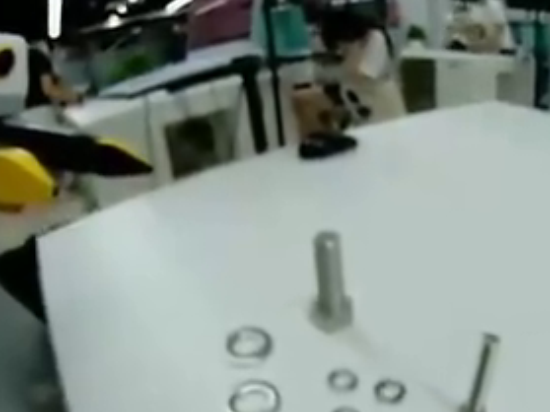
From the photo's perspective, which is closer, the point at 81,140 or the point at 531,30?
the point at 81,140

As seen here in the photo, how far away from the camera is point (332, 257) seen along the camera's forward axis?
268 mm

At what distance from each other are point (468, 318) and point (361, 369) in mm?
92

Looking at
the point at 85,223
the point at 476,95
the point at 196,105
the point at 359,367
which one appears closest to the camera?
the point at 359,367

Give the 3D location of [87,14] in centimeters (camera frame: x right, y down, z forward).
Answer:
(-207.7, -220.7, 398.6)

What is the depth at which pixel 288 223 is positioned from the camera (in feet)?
1.48

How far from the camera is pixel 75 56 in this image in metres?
4.01

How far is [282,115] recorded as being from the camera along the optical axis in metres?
2.28

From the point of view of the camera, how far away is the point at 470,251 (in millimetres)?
351

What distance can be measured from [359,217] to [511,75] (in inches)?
125.43

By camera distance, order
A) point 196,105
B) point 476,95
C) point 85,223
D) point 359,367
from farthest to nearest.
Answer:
point 476,95, point 196,105, point 85,223, point 359,367

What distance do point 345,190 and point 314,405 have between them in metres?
0.34

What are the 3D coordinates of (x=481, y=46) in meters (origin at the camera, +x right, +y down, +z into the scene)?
(1.754, -1.480, 3.166)

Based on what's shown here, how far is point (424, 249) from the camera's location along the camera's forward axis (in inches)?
14.37

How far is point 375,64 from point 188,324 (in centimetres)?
192.0

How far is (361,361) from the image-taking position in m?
0.25

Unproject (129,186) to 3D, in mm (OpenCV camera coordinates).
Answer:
(-781, -125, 2154)

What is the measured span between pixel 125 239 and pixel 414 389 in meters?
0.38

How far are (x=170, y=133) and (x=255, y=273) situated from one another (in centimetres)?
185.2

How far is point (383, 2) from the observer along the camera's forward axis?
423.4 cm

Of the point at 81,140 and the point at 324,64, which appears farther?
the point at 324,64

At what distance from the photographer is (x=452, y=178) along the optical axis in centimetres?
52.4

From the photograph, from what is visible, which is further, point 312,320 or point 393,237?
point 393,237
